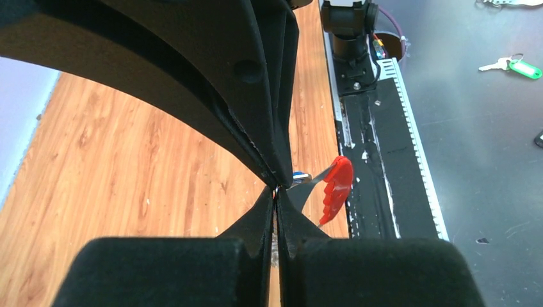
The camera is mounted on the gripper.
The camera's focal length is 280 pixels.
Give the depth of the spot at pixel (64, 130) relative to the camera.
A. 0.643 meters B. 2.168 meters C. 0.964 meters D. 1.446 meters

A.

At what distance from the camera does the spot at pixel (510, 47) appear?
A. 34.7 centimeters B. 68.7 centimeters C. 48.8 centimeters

C.

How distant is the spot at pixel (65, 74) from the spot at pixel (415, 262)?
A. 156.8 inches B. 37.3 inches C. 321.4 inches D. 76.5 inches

B.

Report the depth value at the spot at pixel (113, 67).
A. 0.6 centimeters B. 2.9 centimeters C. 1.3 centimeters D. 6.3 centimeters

D.

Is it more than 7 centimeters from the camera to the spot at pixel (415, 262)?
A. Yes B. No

B.

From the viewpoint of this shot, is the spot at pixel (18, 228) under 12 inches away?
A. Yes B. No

B.

